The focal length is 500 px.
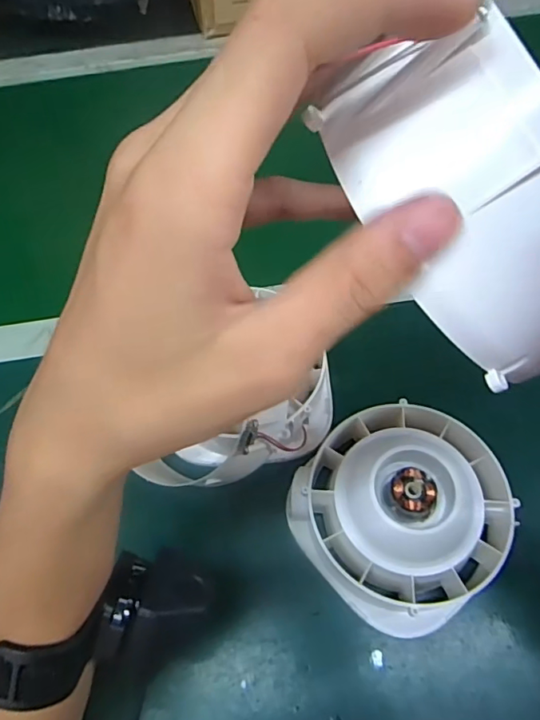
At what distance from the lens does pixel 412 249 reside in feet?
0.39

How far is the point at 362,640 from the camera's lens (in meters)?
0.33

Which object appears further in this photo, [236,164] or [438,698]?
[438,698]

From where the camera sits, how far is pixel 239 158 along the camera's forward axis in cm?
10.3

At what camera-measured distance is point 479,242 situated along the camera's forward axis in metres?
0.13

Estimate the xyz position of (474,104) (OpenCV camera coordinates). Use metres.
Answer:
(0.049, -0.061, 0.120)

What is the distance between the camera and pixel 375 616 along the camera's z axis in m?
0.33

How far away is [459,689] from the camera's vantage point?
31.2 centimetres

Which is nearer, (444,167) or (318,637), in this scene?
(444,167)

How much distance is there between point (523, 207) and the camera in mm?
122

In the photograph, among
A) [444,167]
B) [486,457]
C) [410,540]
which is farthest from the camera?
[486,457]

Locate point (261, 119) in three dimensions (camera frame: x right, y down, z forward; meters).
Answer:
(-0.002, -0.049, 0.102)

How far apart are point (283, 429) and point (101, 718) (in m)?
0.21

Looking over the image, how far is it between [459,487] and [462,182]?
23.5cm

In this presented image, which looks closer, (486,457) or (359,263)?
(359,263)

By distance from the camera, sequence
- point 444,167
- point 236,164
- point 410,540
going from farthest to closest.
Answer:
point 410,540
point 444,167
point 236,164

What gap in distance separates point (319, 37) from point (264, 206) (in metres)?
0.07

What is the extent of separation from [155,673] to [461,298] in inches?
12.56

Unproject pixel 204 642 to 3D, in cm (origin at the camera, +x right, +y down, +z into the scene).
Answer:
(-4.3, 18.8, 33.2)

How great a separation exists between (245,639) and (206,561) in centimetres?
5.7

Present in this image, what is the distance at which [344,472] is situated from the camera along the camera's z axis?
0.33m

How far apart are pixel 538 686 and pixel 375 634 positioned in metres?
0.10

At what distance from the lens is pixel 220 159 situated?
101mm
